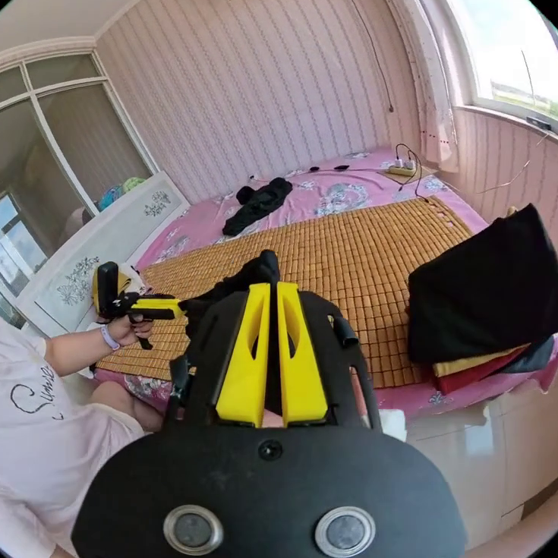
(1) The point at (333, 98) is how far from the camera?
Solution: 1.38 m
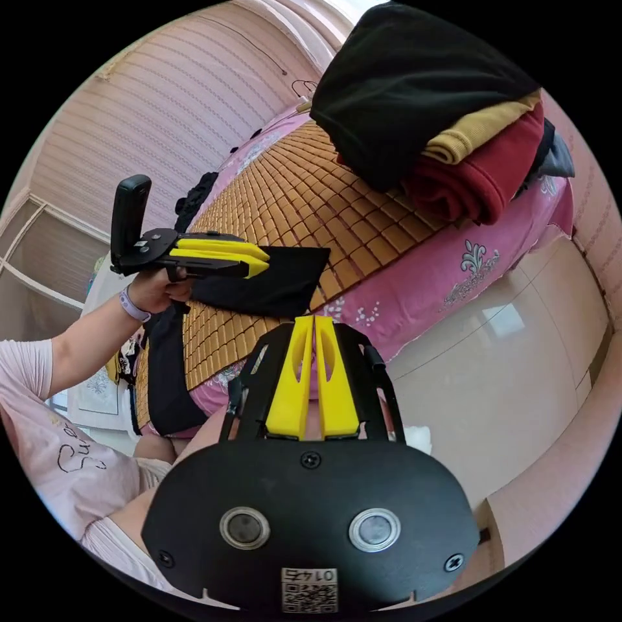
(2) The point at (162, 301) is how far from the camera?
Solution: 0.19 m
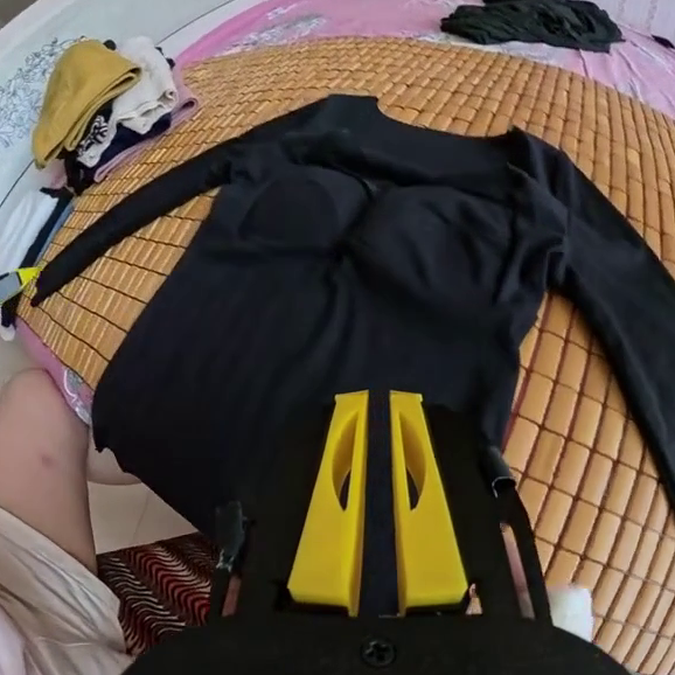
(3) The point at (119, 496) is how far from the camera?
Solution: 0.91 m
